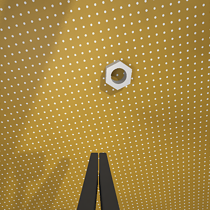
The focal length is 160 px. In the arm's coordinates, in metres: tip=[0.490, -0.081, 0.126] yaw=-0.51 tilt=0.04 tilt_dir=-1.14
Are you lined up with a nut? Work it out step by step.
Nut: pixel (122, 81)
Going straight down, the gripper lands at: (96, 103)
Error right in the picture ≈ 0.034 m
Error up in the picture ≈ 0.037 m
Picture right, in the arm's axes = (cos(yaw), sin(yaw)) = (cos(-0.51), sin(-0.51)) = (0.873, -0.488)
Picture up, in the arm's axes = (-sin(yaw), cos(yaw)) = (0.488, 0.873)
Move = error right × picture right + error up × picture up = 0.034 × (0.873, -0.488) + 0.037 × (0.488, 0.873) = (0.048, 0.016) m
New position = tip + move = (0.490, -0.081) + (0.048, 0.016) = (0.538, -0.065) m
Length of the move = √(0.048² + 0.016²) = 0.051 m
Lined up (within 0.02 m)? 0.051 ≥ 0.02, so no
